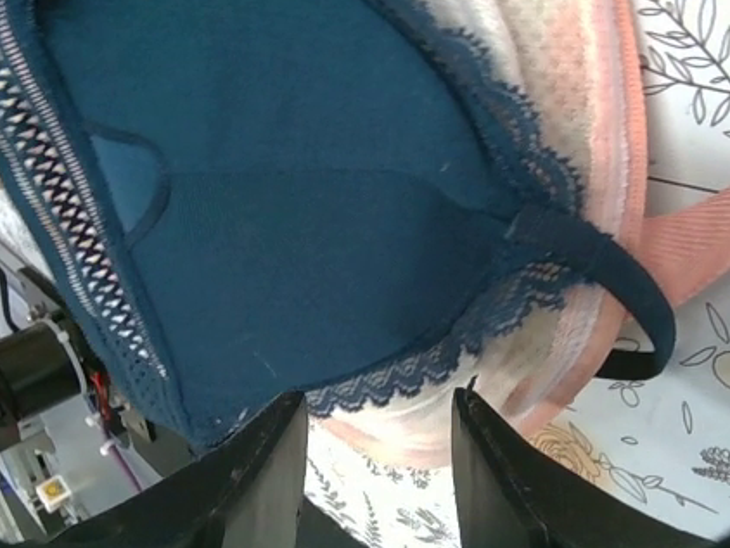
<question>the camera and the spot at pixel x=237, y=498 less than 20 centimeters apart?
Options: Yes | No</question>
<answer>Yes</answer>
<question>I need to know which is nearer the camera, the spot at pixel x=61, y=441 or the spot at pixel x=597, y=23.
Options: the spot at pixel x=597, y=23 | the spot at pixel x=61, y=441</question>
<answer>the spot at pixel x=597, y=23</answer>
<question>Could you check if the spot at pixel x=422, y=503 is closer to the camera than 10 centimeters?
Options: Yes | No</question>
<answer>No</answer>
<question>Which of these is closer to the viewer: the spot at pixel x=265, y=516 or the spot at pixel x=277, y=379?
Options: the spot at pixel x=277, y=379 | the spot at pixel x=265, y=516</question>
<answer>the spot at pixel x=265, y=516</answer>
